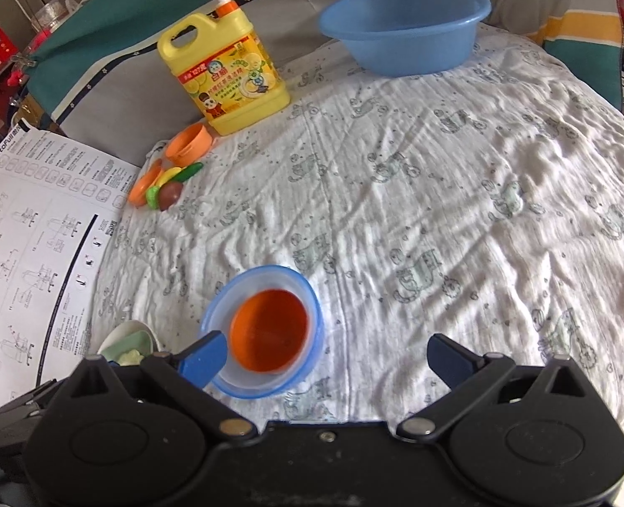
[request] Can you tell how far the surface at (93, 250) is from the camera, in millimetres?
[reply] 537 millimetres
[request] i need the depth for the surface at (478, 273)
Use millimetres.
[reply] 209 millimetres
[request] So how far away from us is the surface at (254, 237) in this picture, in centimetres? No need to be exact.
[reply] 34 centimetres
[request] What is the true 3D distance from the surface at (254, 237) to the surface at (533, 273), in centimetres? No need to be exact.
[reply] 27 centimetres
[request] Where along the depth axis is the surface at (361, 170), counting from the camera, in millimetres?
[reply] 327 millimetres
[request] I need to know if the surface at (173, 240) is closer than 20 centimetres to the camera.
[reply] no
